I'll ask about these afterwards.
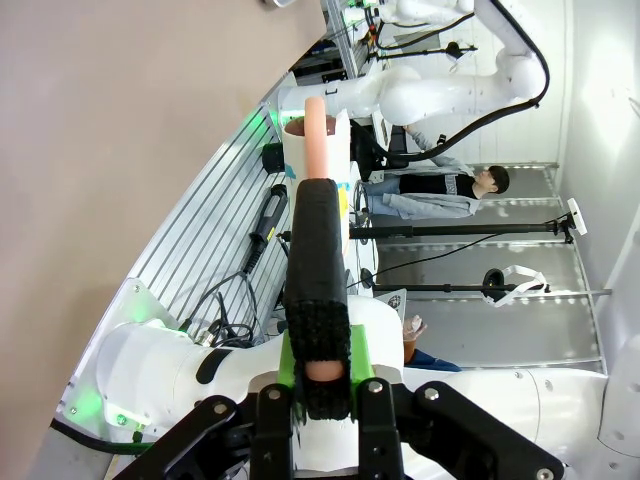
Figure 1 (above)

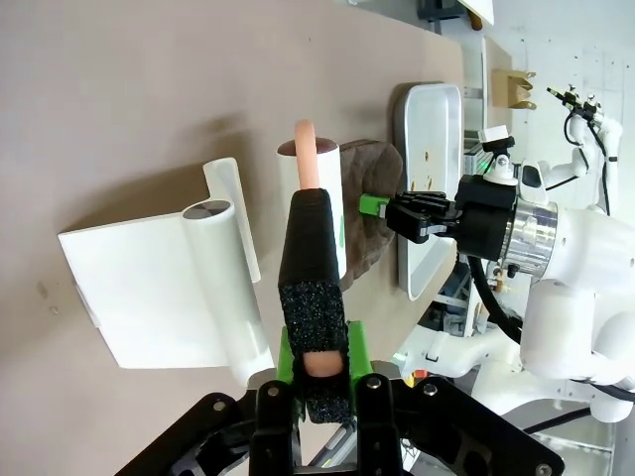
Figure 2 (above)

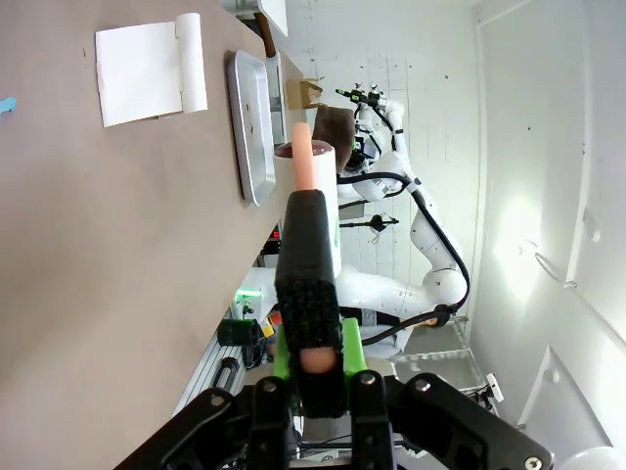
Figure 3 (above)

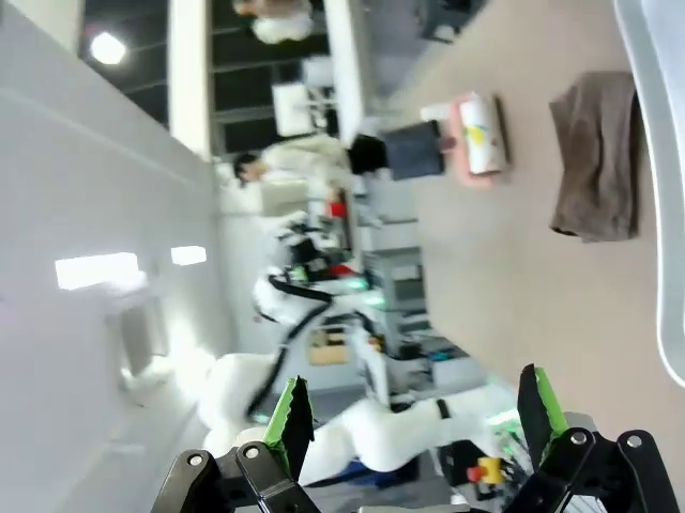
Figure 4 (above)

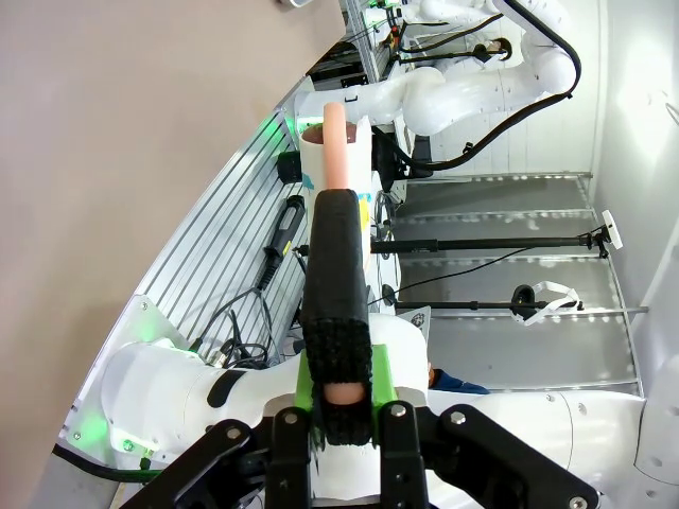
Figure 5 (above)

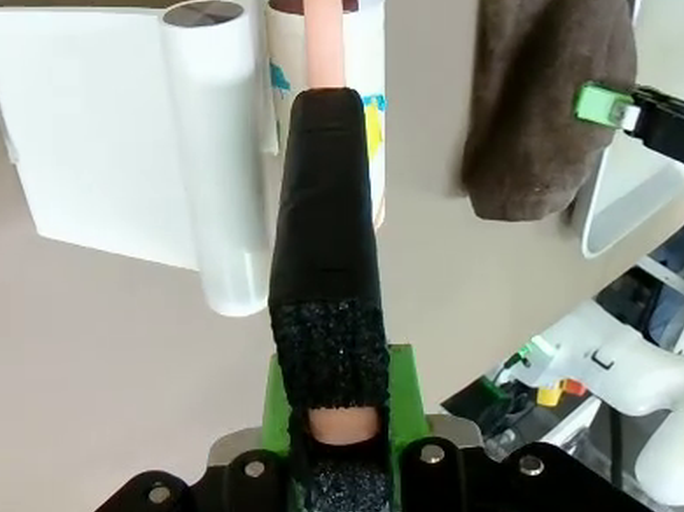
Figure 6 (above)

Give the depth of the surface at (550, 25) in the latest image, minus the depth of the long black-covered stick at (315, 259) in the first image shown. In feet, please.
0.8

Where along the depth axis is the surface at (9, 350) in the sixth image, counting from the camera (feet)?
0.9

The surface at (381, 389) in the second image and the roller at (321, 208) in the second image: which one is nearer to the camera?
surface at (381, 389) in the second image

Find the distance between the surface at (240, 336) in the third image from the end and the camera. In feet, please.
19.3

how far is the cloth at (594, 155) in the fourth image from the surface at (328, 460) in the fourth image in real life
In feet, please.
2.4

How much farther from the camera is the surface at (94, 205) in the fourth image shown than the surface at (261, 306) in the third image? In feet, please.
4.1

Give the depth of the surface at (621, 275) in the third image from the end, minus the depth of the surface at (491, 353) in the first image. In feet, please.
-7.9

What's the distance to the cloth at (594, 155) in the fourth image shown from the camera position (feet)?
1.0

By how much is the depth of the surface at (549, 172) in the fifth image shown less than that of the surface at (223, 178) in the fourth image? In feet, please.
6.0

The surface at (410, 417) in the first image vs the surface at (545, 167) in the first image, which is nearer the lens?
surface at (410, 417) in the first image

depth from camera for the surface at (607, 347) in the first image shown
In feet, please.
7.7

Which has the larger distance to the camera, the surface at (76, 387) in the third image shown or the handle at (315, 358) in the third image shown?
surface at (76, 387) in the third image shown

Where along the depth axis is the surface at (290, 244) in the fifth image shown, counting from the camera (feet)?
2.9

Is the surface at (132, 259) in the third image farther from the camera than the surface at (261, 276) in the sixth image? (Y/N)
Y

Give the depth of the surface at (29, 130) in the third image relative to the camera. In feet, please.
0.6

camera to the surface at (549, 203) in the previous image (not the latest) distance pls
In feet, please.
12.2

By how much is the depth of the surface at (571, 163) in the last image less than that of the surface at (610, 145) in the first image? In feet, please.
6.1

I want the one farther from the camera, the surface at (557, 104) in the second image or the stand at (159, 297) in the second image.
surface at (557, 104) in the second image

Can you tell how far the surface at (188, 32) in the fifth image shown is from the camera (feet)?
1.2

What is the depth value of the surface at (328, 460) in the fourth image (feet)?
2.5

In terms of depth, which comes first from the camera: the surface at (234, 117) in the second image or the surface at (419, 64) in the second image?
surface at (234, 117) in the second image

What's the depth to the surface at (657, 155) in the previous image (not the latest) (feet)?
6.9

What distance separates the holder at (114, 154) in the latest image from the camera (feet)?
0.7

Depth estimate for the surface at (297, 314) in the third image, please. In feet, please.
0.4

